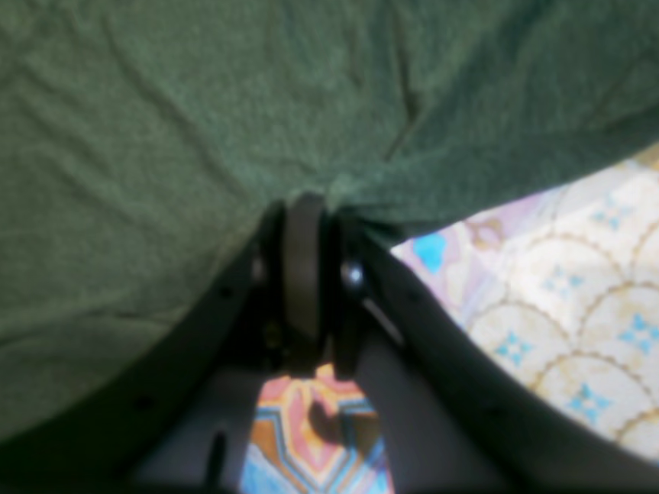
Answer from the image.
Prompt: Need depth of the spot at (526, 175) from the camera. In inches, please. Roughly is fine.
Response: approximately 6 in

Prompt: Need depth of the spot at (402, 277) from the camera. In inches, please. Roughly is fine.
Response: approximately 3 in

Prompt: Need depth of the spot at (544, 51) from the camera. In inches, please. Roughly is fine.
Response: approximately 6 in

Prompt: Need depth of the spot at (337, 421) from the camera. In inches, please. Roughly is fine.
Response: approximately 7 in

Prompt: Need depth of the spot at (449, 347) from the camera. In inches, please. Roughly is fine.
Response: approximately 3 in

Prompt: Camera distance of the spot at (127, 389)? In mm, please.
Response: approximately 60 mm

